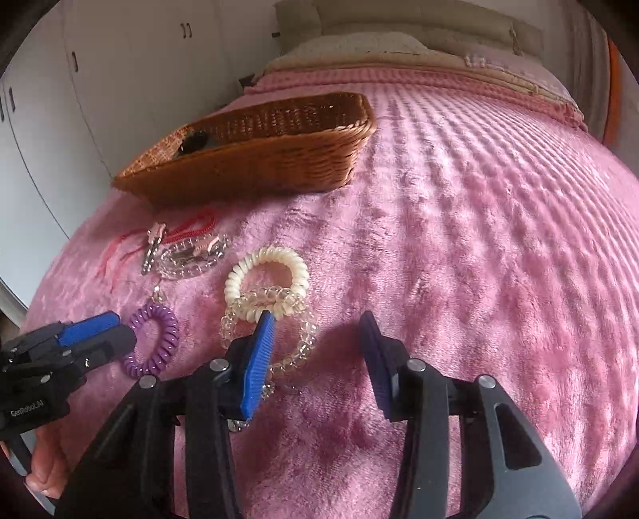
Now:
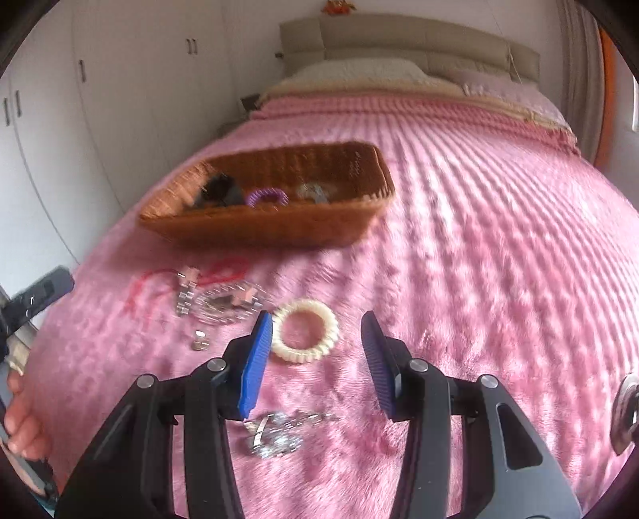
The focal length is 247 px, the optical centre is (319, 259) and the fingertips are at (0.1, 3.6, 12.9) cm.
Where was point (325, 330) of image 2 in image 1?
[292, 282]
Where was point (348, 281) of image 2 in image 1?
[323, 224]
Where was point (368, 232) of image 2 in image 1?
[351, 174]
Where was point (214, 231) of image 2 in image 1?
[182, 182]
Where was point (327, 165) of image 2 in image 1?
[310, 118]
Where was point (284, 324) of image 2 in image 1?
[245, 275]
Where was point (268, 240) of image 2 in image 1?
[242, 188]
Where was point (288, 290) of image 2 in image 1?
[254, 238]
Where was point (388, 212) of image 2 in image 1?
[376, 158]
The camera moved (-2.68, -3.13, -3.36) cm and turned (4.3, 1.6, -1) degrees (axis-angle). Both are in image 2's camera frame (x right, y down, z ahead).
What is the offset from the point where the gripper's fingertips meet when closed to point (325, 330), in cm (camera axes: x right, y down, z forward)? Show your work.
Same point in image 1: (292, 282)
Lens distortion: small
Corrected for the turn = (292, 282) rotated by (-4.3, -1.6, 1) degrees = (284, 300)
Parallax in x = 284 - 325 = -41 px
Pixels from centre = 284 - 319 = -35 px
Depth = (focal length * move right - pixels from centre * move ahead) / parallax = (247 * (-2.68) - (-35) * (-3.36)) / (-41) = (-661.96 - 117.6) / (-41) = -779.56 / (-41) = 19.0 cm
Right of the camera = (x - centre x) * depth / focal length = (325 - 319) * 19.0 / 247 = 0.5 cm
Down from the camera = (y - centre y) * depth / focal length = (330 - 259) * 19.0 / 247 = 5.5 cm
From the fingertips = (right, down, depth) - fingertips = (0.5, 5.5, 19.0) - (0.1, 3.6, 12.9) = (0.4, 1.9, 6.1) cm
Between the fingers? no
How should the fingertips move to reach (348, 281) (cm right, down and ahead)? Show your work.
Same point in image 1: (323, 224)
Lens distortion: small
Corrected for the turn = (323, 224) rotated by (-4.3, -1.6, 1) degrees = (317, 243)
Parallax in y = 243 - 281 = -38 px
Pixels from centre = 243 - 259 = -16 px
Depth = (focal length * move down - pixels from centre * move ahead) / parallax = (247 * (-3.13) - (-16) * (-3.36)) / (-38) = (-773.11 - 53.76) / (-38) = -826.87 / (-38) = 21.8 cm
Right of the camera = (x - centre x) * depth / focal length = (348 - 319) * 21.8 / 247 = 2.6 cm
Down from the camera = (y - centre y) * depth / focal length = (281 - 259) * 21.8 / 247 = 1.9 cm
From the fingertips = (right, down, depth) - fingertips = (2.6, 1.9, 21.8) - (0.1, 3.6, 12.9) = (2.5, -1.7, 8.9) cm
Between the fingers? no
